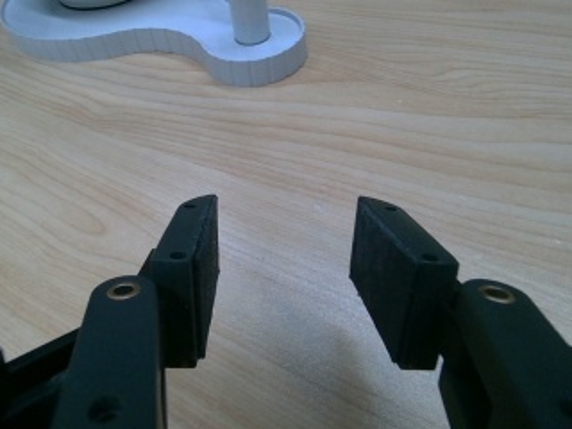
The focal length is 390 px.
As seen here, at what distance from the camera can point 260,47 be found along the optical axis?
0.205 metres

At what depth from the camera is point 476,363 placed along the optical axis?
6.2 cm

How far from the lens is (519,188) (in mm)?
157

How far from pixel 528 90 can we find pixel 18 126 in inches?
10.26

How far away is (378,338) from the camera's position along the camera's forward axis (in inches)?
4.84

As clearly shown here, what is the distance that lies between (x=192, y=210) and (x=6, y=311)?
9.5 cm

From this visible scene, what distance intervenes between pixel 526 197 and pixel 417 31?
12.9 centimetres

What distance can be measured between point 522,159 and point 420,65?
7.7 centimetres

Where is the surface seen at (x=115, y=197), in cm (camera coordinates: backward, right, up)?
(-16.4, -7.5, 0.7)

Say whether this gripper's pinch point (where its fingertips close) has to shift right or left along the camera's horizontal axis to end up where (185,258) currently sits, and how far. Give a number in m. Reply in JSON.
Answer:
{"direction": "left", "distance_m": 0.019}

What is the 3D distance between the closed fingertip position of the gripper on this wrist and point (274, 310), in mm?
31

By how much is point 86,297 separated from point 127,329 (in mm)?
92

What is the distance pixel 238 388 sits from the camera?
0.377ft

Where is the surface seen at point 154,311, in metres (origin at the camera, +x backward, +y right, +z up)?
(-0.061, -0.021, -0.016)

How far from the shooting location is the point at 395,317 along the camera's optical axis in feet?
0.270

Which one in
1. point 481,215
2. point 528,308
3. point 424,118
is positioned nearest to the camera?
point 528,308

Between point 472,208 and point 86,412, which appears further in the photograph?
point 472,208

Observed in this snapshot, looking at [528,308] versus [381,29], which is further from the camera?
[381,29]

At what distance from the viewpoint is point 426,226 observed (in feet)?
0.486

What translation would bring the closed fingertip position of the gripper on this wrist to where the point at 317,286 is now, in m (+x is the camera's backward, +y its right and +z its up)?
(-0.022, 0.011, -0.018)

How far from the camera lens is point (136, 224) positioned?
0.506ft

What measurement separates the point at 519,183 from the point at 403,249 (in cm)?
10.6

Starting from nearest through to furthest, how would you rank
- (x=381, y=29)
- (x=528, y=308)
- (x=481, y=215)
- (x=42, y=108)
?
(x=528, y=308) < (x=481, y=215) < (x=42, y=108) < (x=381, y=29)

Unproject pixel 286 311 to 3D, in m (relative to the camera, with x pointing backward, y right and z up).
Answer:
(-0.129, 0.000, -0.032)

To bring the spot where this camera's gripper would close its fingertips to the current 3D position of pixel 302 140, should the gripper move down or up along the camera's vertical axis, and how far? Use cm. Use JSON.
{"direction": "up", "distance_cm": 4.1}

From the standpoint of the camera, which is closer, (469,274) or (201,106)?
(469,274)

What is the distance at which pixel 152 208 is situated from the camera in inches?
6.26
